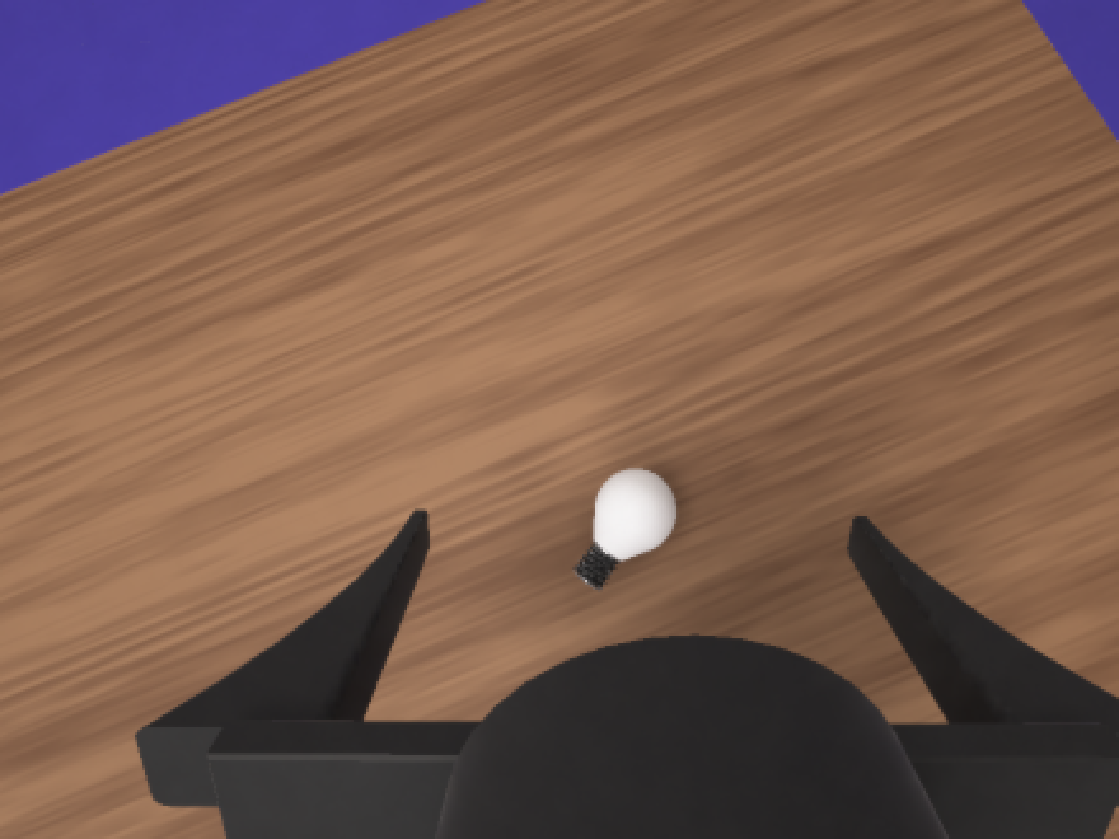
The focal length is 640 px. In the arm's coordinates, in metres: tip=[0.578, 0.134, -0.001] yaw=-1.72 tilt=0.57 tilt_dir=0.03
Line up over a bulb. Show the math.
Bulb: pixel (626, 522)
Going straight down, the gripper lands at: (645, 522)
Gap right in the picture ≈ -0.006 m
Gap up in the picture ≈ 0.000 m
Picture right, in the arm's axes = (cos(yaw), sin(yaw)) = (cos(-1.72), sin(-1.72)) = (-0.149, -0.989)
Picture up, in the arm's axes = (-sin(yaw), cos(yaw)) = (0.989, -0.149)
Move = gap right * picture right + gap up * picture up = -0.006 * (-0.149, -0.989) + 0.000 * (0.989, -0.149) = (0.001, 0.006) m
New position = tip + move = (0.578, 0.134) + (0.001, 0.006) = (0.579, 0.140) m
Distance to move = sqrt(0.001^2 + 0.006^2) = 0.006 m
Lined up before moving (within 0.02 m)? 0.006 < 0.02, so yes
